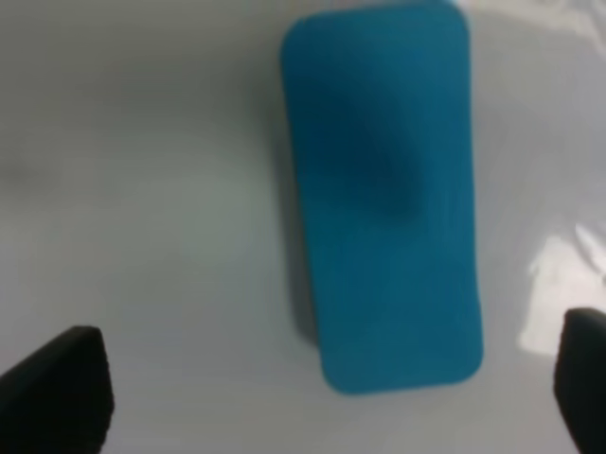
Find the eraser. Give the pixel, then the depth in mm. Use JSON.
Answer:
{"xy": [384, 194], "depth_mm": 168}

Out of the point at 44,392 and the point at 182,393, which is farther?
the point at 182,393

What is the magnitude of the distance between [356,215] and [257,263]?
0.040 m

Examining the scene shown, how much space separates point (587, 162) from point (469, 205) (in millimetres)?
39

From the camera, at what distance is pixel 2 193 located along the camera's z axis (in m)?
0.183

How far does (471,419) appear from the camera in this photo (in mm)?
205

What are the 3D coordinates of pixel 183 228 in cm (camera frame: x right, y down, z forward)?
(-4.0, -0.1, 18.5)

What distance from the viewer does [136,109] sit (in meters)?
0.175

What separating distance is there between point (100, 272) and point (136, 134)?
0.156ft

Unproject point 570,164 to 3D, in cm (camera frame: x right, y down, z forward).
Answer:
(7.9, -2.0, 17.5)

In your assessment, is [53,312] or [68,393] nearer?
[68,393]

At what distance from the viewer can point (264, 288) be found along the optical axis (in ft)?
0.626

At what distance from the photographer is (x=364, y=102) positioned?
161 millimetres

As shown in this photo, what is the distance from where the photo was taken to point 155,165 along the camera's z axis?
0.180 meters

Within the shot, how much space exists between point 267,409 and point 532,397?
0.304 ft

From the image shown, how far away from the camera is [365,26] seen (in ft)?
0.516

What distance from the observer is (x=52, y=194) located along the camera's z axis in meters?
0.183
